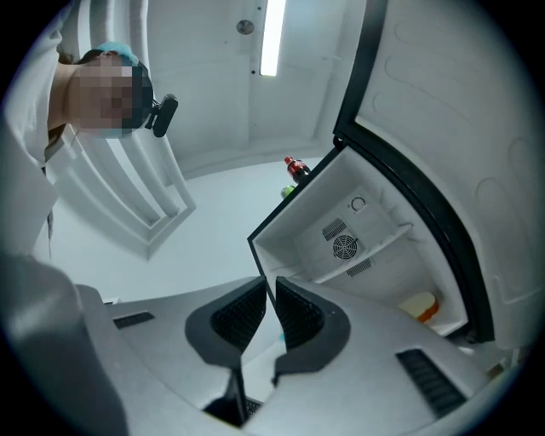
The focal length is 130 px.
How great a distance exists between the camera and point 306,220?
0.440 metres

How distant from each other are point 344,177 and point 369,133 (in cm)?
16.8

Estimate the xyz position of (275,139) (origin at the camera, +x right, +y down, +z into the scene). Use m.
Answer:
(0.024, -1.483, 2.235)

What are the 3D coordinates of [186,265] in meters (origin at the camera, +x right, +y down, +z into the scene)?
(-0.660, 0.365, 0.832)

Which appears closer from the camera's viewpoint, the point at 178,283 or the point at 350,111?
the point at 350,111

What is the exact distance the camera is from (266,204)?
47.87 inches

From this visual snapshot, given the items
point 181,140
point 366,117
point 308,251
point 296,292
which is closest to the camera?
point 296,292

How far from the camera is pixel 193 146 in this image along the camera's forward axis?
1.681 meters

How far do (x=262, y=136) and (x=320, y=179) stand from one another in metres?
2.263

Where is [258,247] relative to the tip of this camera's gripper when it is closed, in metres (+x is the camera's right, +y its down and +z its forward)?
(-0.043, 0.044, 0.297)

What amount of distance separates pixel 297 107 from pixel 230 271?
2.571 meters

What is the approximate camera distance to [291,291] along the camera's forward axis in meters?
0.082

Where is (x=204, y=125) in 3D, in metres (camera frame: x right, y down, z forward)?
(-1.016, -1.340, 1.518)

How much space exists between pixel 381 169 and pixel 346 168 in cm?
11.6

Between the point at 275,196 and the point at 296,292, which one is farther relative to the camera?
the point at 275,196

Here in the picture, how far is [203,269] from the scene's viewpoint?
2.718 feet

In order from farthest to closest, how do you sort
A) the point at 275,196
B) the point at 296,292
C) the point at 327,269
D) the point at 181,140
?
the point at 181,140 > the point at 275,196 > the point at 327,269 > the point at 296,292

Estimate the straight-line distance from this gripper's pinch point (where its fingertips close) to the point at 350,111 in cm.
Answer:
26.7

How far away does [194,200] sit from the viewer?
3.989 feet

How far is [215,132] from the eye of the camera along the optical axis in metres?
1.670

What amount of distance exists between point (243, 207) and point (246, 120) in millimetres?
1490

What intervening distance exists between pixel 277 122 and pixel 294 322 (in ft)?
8.310

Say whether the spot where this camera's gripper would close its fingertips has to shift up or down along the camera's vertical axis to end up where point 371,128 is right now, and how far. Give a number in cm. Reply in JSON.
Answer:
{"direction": "up", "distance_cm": 18.6}

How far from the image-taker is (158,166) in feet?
4.122

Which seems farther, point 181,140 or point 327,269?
point 181,140

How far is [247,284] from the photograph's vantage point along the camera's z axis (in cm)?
9.0

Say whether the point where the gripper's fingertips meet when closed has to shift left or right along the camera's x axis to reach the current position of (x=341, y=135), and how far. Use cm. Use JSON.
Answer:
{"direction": "right", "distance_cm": 13.0}
